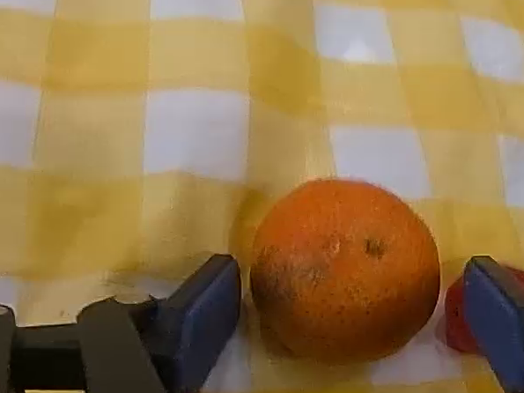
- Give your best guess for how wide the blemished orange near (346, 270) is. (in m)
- Around 0.046 metres, I'd say.
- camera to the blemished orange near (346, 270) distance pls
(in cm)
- That's 14.4 centimetres.
